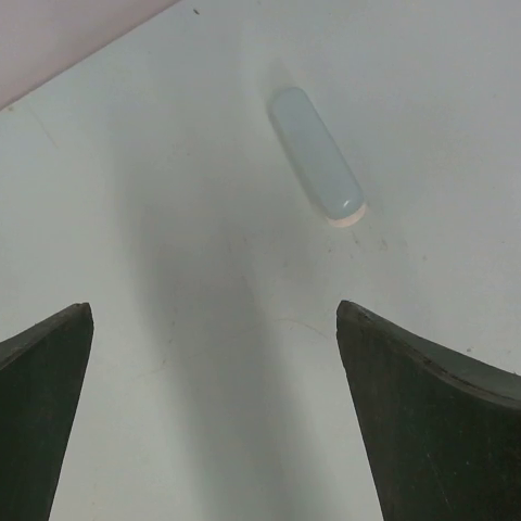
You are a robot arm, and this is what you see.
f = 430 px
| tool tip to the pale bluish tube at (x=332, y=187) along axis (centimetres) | 15 |
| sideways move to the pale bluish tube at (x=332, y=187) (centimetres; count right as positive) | 8 |
